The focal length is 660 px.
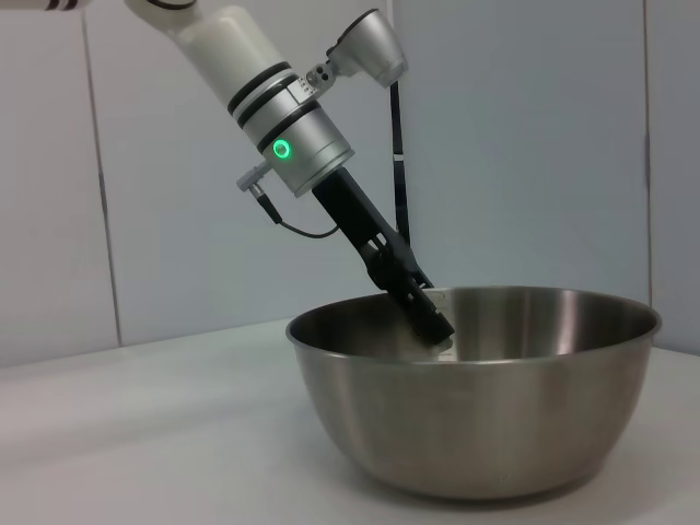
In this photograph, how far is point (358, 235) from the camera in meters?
0.47

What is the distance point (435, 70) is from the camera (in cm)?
88.4

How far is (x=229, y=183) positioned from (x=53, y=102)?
220mm

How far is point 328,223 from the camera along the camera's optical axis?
0.94 metres

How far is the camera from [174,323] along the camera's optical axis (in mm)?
849

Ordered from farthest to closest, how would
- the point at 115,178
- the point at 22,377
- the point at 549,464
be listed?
the point at 115,178 > the point at 22,377 > the point at 549,464

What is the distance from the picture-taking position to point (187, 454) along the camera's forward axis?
0.46m

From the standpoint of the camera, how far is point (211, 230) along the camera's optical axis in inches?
33.76

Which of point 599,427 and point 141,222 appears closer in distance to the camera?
point 599,427

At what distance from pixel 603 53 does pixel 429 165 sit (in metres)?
0.32

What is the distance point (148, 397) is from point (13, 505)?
205mm

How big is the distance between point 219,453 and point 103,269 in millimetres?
417

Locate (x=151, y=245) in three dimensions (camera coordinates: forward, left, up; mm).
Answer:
(822, 255, 23)

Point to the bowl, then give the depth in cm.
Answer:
(482, 426), 32.3 cm

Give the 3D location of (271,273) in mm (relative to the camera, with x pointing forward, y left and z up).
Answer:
(908, 118, -14)

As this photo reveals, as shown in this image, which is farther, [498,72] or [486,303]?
[498,72]

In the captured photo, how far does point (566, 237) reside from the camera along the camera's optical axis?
73.6cm

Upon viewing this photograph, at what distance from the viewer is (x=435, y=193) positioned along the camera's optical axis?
3.042 feet
